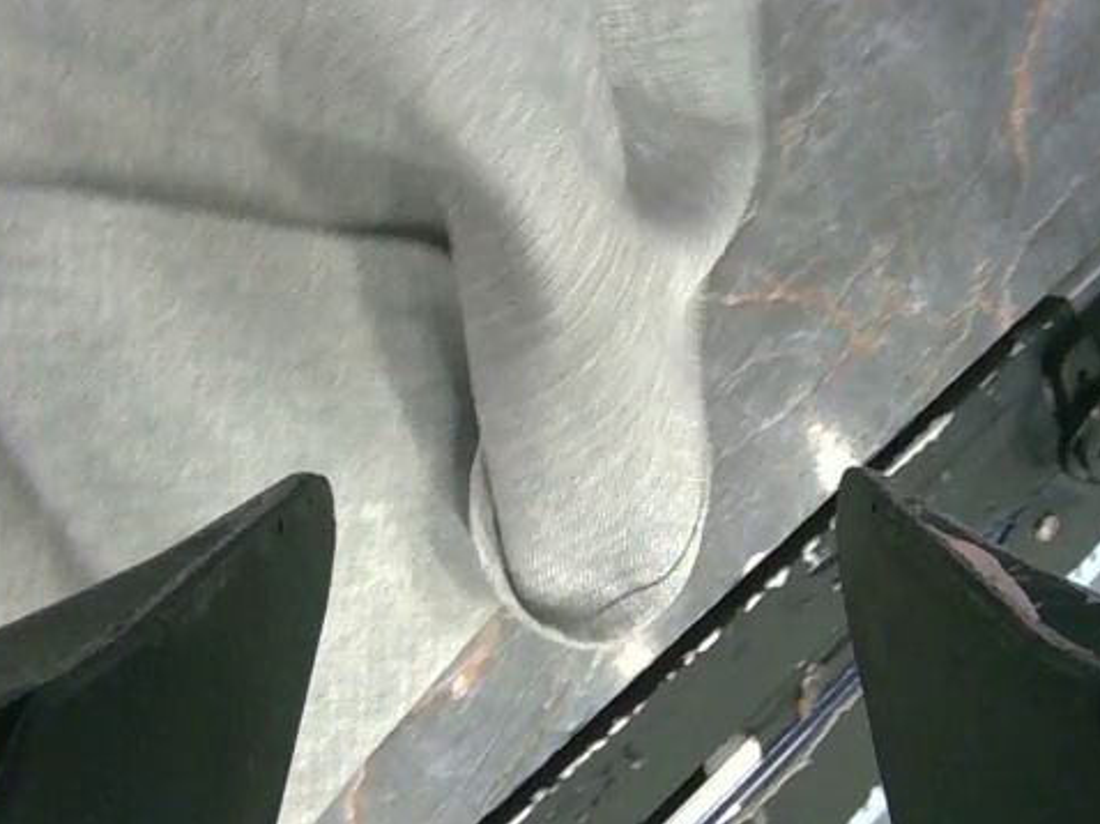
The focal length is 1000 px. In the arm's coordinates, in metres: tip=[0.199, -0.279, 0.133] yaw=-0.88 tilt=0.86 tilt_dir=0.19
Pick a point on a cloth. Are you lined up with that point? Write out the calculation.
Cloth: at (187, 136)
Going straight down, the gripper lands at: (349, 379)
Offset right in the image ≈ -0.035 m
Offset up in the image ≈ 0.060 m
Image right, in the arm's axes = (cos(yaw), sin(yaw)) = (cos(-0.88), sin(-0.88)) = (0.637, -0.771)
Image up, in the arm's axes = (-sin(yaw), cos(yaw)) = (0.771, 0.637)
Move = offset right · image right + offset up · image up = -0.035 · (0.637, -0.771) + 0.060 · (0.771, 0.637) = (0.024, 0.065) m
New position = tip + move = (0.199, -0.279) + (0.024, 0.065) = (0.223, -0.214) m
Distance to move = √(0.024² + 0.065²) = 0.069 m
Lined up (within 0.02 m)? 0.069 ≥ 0.02, so no
